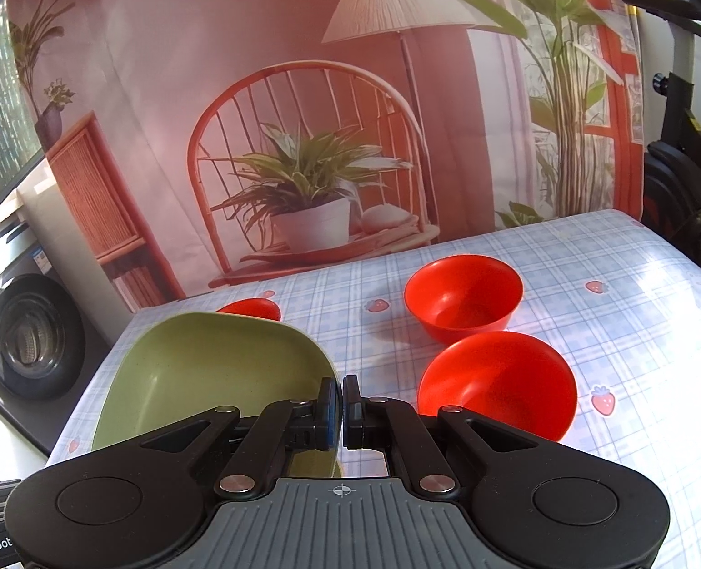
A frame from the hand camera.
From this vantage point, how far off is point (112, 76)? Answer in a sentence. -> I'd estimate 412 mm.
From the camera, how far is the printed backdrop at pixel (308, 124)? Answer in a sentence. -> The depth is 501 mm.
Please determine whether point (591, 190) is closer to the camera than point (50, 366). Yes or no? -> yes
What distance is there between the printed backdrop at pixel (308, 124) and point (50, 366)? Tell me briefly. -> Close to 1302 mm.
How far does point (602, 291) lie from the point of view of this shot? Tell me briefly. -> Maybe 316 mm.
